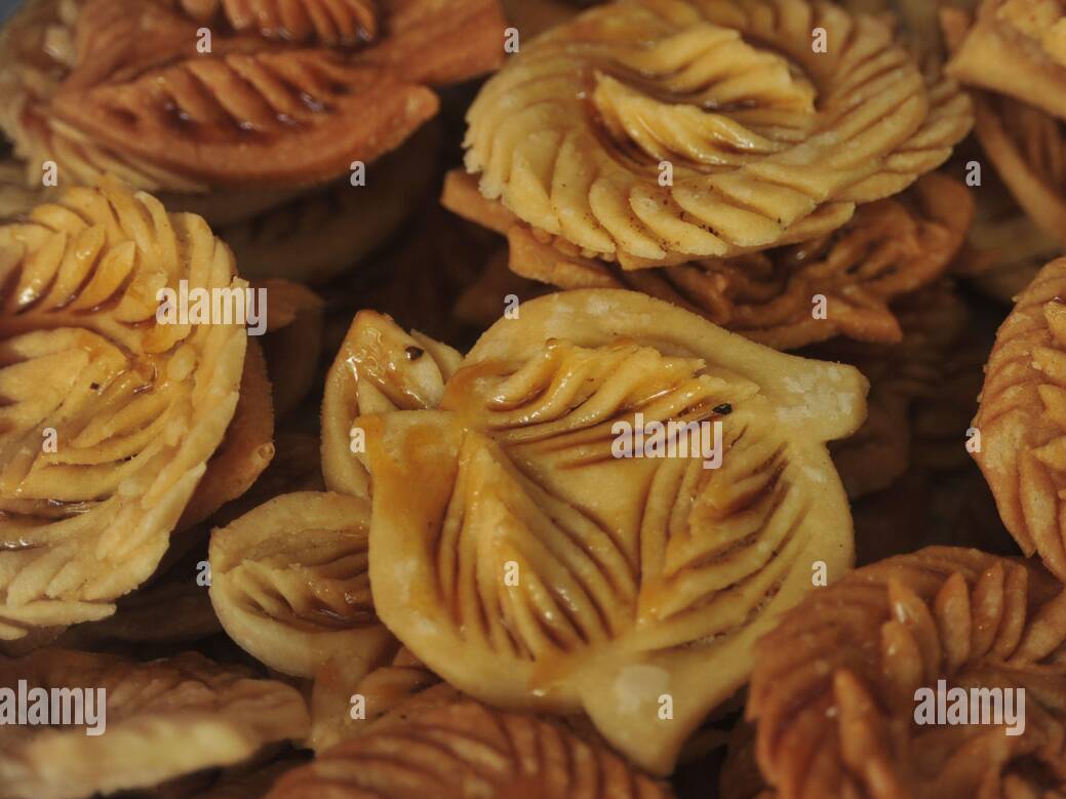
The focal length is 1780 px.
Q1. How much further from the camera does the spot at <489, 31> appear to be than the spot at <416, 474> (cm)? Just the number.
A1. 5.0

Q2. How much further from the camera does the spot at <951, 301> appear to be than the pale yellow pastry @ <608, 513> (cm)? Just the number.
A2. 6.5

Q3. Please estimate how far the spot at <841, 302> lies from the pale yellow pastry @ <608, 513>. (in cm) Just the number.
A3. 7.1

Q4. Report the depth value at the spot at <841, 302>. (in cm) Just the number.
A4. 33.0

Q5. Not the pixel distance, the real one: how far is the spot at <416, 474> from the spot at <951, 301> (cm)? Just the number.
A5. 12.2

